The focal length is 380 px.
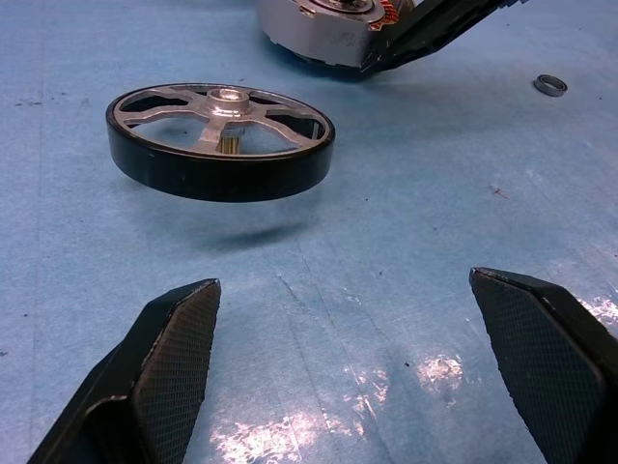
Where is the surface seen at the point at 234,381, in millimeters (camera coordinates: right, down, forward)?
(-22, 42, 108)

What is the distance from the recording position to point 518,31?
0.991 ft

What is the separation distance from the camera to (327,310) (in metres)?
0.13

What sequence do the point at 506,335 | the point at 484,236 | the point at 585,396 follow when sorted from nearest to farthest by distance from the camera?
the point at 585,396 < the point at 506,335 < the point at 484,236

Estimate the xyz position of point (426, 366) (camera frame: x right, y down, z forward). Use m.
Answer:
(0.037, 0.042, 0.120)

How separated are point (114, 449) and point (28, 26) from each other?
0.773ft

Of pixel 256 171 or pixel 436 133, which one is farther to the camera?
pixel 436 133

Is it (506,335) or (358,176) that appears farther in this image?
(358,176)

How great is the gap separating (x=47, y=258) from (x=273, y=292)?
0.07 metres

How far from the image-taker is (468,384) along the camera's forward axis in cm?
11.8

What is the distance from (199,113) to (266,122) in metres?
0.02

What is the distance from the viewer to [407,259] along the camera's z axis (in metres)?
0.15

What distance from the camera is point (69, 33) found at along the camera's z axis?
7.98 inches

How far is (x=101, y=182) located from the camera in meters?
0.14

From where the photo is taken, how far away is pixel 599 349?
0.206 ft

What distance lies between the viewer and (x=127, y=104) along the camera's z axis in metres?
0.14

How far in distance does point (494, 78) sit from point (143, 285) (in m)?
0.25

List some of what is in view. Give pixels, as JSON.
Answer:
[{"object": "small metal ring", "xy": [552, 85]}]
